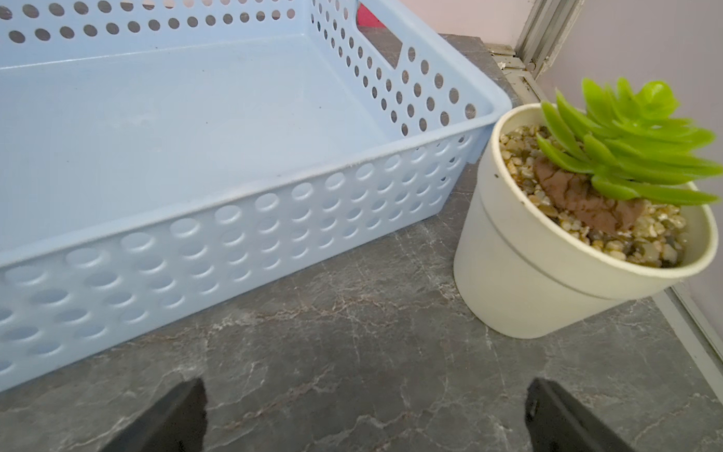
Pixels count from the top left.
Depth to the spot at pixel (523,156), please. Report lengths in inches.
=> approx. 6.6 inches
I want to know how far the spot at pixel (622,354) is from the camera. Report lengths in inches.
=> approx. 7.7 inches
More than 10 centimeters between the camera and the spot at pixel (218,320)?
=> yes
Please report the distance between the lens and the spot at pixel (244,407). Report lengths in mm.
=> approx. 154 millimeters
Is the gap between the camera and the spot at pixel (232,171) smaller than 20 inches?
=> yes
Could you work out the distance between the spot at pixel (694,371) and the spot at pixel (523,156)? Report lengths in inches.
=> approx. 6.0 inches
